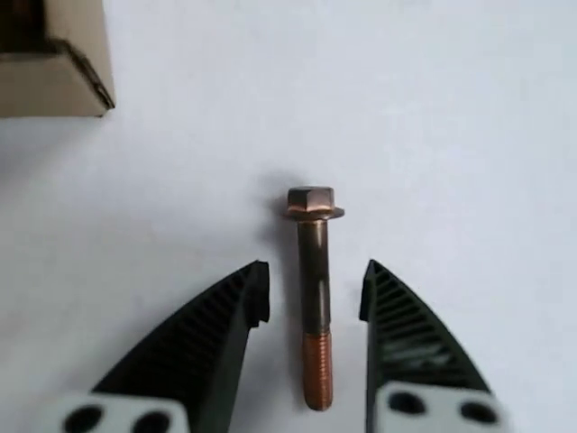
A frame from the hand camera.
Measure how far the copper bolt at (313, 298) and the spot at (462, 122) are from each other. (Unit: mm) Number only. 73
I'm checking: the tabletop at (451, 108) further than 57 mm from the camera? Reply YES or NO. YES.
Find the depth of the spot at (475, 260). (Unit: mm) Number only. 134
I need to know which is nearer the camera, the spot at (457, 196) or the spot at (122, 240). spot at (122, 240)
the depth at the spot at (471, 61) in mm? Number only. 130
